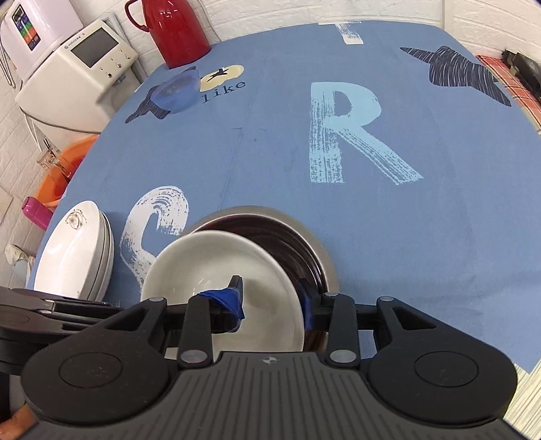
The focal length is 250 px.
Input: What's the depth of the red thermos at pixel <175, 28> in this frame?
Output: Roughly 0.494 meters.
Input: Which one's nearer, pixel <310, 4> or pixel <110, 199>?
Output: Pixel <110, 199>.
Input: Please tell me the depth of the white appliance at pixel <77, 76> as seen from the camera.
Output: Roughly 0.470 meters.
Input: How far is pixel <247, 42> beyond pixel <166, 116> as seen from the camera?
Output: Roughly 0.125 meters.
